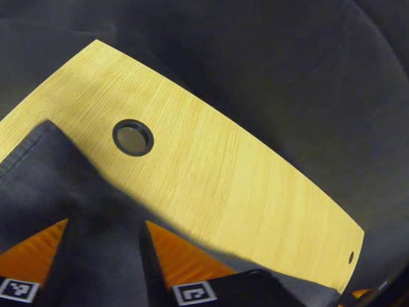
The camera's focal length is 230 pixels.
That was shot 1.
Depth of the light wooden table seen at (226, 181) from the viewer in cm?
35.3

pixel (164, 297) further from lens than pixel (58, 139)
no

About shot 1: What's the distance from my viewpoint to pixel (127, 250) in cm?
22.1

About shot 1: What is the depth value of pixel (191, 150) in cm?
34.2

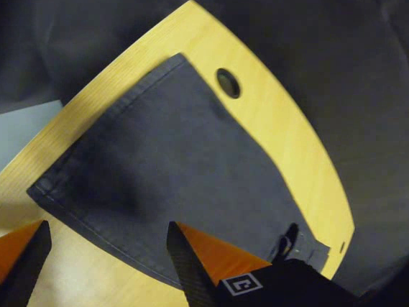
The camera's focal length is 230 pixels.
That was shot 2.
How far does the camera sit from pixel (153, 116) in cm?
23.9

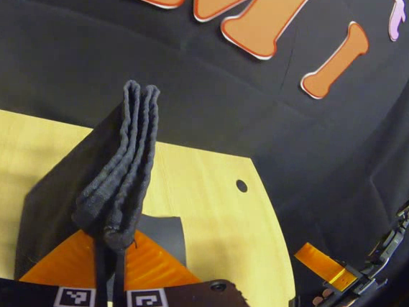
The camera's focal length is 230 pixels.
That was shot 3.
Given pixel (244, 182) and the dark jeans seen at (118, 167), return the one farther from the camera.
pixel (244, 182)

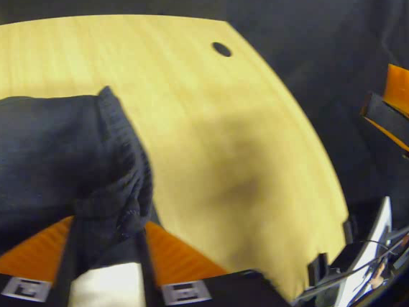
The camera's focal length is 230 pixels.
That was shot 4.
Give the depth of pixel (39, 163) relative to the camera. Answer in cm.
15.7

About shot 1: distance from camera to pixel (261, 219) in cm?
36.4

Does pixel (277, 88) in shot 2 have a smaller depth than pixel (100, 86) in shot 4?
no

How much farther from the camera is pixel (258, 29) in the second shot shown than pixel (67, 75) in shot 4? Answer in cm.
21.2

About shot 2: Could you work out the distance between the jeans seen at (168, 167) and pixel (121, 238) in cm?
9.3

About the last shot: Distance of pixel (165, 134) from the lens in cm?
23.9

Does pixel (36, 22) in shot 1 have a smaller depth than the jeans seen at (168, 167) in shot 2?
no

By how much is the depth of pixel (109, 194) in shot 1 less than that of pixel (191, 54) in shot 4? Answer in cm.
9.0

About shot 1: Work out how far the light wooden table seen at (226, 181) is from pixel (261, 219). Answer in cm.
10.0

